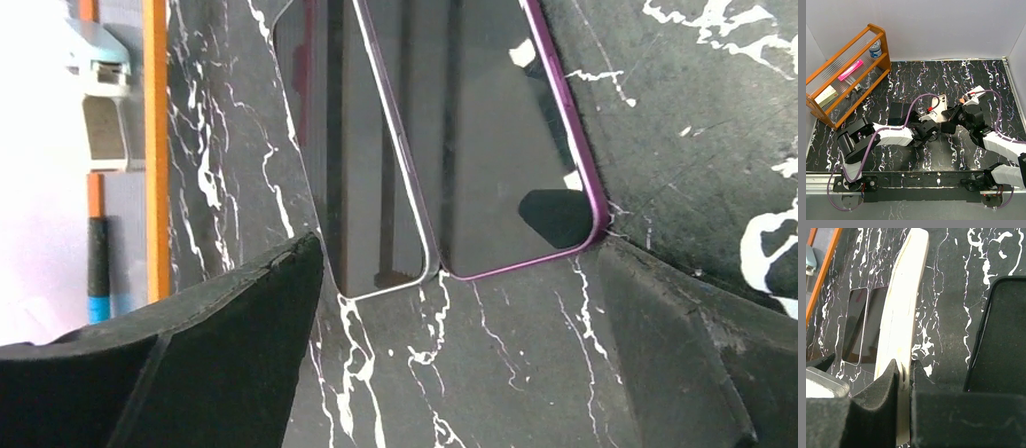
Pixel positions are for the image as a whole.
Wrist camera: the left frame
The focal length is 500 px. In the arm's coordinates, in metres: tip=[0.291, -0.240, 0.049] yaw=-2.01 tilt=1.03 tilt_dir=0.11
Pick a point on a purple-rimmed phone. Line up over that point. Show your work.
Purple-rimmed phone: at (482, 104)
Spot straight below the gripper: (516, 235)
Gap right in the image ≈ -0.014 m
Gap up in the image ≈ 0.046 m
Image right, in the arm's axes = (cos(yaw), sin(yaw)) = (cos(-2.01), sin(-2.01)) = (-0.425, -0.905)
Image up, in the arm's axes = (-sin(yaw), cos(yaw)) = (0.905, -0.425)
Move = gap right · image right + gap up · image up = -0.014 · (-0.425, -0.905) + 0.046 · (0.905, -0.425) = (0.048, -0.007) m
Target = tip + move = (0.291, -0.240) + (0.048, -0.007) = (0.339, -0.247) m
Length of the move = √(0.048² + (-0.007)²) = 0.049 m
Lined up already (within 0.02 m)? 0.049 ≥ 0.02, so no
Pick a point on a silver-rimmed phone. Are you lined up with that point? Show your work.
Silver-rimmed phone: at (350, 138)
Spot straight below the gripper: (516, 235)
Gap right in the image ≈ -0.093 m
Gap up in the image ≈ 0.037 m
Image right, in the arm's axes = (cos(yaw), sin(yaw)) = (cos(-2.01), sin(-2.01)) = (-0.425, -0.905)
Image up, in the arm's axes = (-sin(yaw), cos(yaw)) = (0.905, -0.425)
Move = gap right · image right + gap up · image up = -0.093 · (-0.425, -0.905) + 0.037 · (0.905, -0.425) = (0.073, 0.068) m
Target = tip + move = (0.291, -0.240) + (0.073, 0.068) = (0.364, -0.172) m
Length of the move = √(0.073² + 0.068²) = 0.100 m
Lined up (within 0.02 m)? 0.100 ≥ 0.02, so no
